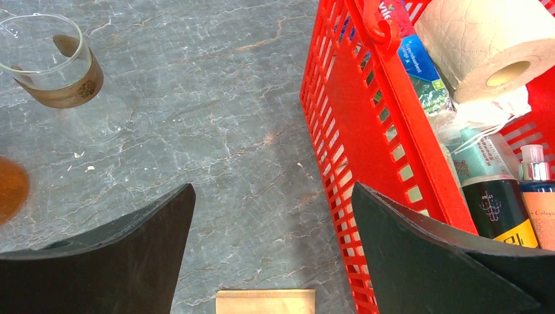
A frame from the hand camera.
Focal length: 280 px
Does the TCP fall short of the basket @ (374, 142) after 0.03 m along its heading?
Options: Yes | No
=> Yes
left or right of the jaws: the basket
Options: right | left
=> right
